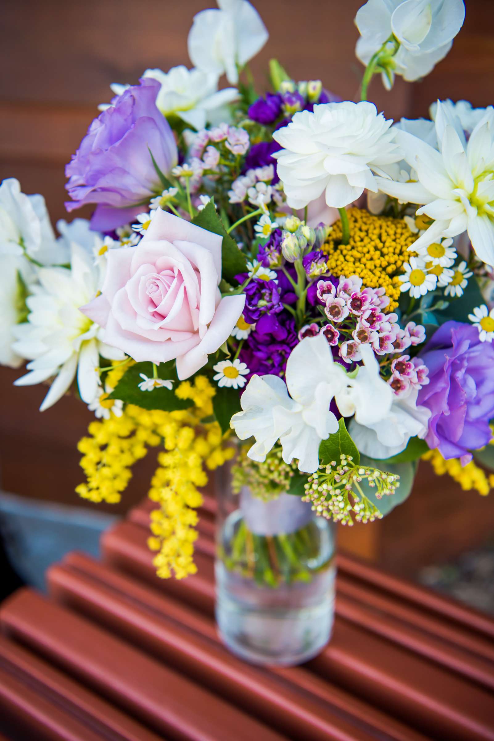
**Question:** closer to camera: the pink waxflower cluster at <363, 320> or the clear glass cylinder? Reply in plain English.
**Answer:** The pink waxflower cluster is closest.

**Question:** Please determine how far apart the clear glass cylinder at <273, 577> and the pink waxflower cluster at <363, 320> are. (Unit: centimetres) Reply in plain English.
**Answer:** ~20.8 cm

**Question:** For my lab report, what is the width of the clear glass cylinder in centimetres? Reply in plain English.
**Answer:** Best guess: 7.4 cm.

